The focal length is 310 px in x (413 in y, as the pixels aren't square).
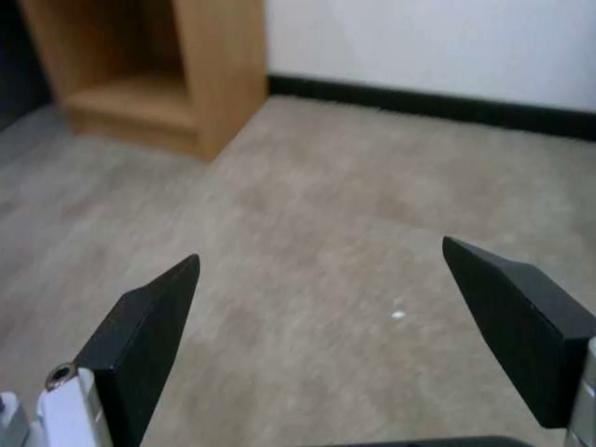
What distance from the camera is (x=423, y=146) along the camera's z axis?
659 millimetres

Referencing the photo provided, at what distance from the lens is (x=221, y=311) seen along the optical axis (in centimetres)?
39.3

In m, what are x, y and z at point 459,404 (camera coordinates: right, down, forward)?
(0.165, 0.141, 0.311)

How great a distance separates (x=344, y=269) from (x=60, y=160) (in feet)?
2.08

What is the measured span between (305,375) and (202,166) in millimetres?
413

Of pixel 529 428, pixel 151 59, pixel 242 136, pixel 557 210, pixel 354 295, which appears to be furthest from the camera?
pixel 151 59

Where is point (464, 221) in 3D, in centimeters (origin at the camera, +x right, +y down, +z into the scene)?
(27.0, 0.2, 49.6)

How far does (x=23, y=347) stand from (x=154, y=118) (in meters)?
0.39

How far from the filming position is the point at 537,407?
0.269ft

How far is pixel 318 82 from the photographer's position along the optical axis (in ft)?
2.64

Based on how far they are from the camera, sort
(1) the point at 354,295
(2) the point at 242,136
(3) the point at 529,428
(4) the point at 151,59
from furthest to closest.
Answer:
(4) the point at 151,59
(2) the point at 242,136
(1) the point at 354,295
(3) the point at 529,428

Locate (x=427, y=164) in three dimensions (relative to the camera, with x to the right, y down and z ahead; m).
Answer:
(0.259, -0.084, 0.614)

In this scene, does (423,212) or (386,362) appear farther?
(423,212)

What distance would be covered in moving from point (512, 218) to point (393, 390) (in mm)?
337

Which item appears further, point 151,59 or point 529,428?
point 151,59

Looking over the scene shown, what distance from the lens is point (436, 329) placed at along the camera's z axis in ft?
1.21

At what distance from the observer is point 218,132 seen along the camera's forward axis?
0.65 m

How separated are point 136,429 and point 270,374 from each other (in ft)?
0.89

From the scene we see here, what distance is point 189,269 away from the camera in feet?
0.39

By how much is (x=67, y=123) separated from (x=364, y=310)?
2.685 ft

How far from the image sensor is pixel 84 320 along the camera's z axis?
0.39 metres

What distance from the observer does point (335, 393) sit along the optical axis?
32.1 centimetres

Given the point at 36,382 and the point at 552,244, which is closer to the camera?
the point at 36,382
